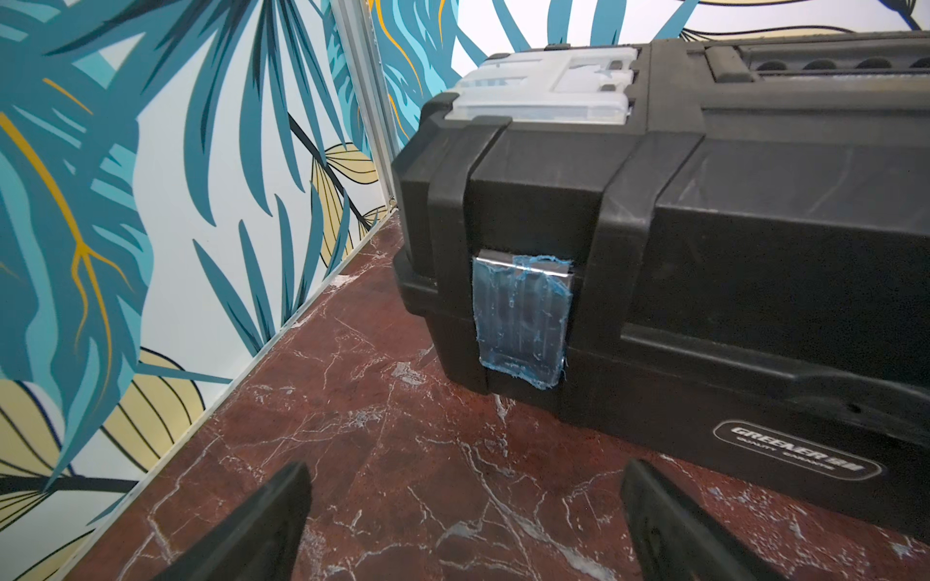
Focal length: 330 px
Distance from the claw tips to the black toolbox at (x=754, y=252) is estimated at 115 mm.
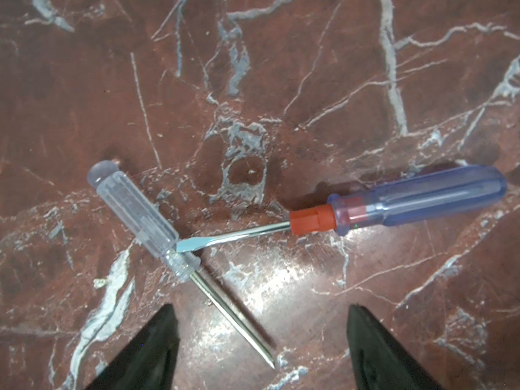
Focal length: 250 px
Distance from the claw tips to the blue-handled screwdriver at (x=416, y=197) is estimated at 90 mm.
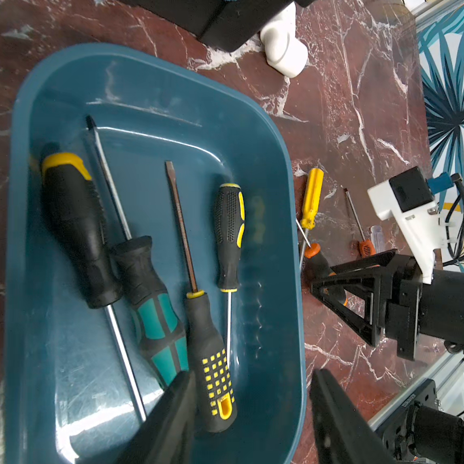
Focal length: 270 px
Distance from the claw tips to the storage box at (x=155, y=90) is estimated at 158 mm.
